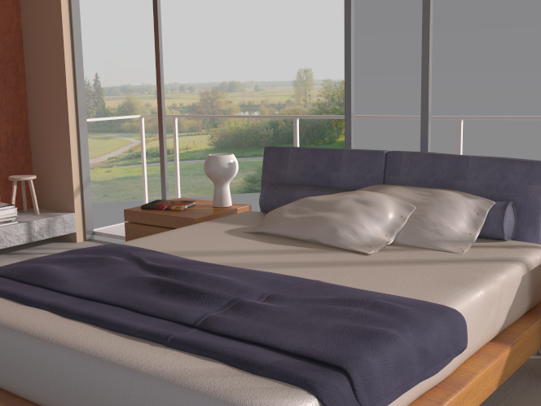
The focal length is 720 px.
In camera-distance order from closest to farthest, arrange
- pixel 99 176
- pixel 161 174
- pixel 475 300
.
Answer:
pixel 475 300 → pixel 161 174 → pixel 99 176

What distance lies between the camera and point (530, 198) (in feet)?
11.9

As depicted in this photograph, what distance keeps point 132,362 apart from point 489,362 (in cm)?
139

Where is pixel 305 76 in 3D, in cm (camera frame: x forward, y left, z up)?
(2405, -113, 418)

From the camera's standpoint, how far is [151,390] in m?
2.00

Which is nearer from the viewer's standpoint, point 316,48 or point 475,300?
point 475,300

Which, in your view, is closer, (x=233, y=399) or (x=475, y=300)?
(x=233, y=399)

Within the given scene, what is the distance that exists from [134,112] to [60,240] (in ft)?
55.4

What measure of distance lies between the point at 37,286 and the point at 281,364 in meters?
1.28

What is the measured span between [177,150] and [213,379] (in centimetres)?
482

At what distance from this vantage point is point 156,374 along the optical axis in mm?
2020

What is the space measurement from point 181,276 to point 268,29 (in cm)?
2149

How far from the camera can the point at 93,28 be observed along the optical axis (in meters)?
22.1

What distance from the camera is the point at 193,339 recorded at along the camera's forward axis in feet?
7.21

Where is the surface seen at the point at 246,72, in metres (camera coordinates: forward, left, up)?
(23.54, 0.79, 4.26)

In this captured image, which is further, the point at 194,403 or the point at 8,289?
the point at 8,289

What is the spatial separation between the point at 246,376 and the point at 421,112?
2786 millimetres

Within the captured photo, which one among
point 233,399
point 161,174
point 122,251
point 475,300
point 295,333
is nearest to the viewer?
point 233,399

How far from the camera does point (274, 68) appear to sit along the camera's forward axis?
2375 centimetres

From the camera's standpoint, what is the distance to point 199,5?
74.9 ft

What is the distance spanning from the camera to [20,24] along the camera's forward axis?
6.33 metres

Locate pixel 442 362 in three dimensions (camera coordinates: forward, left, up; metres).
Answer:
(2.45, -0.57, -0.53)

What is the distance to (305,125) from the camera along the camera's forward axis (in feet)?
79.8
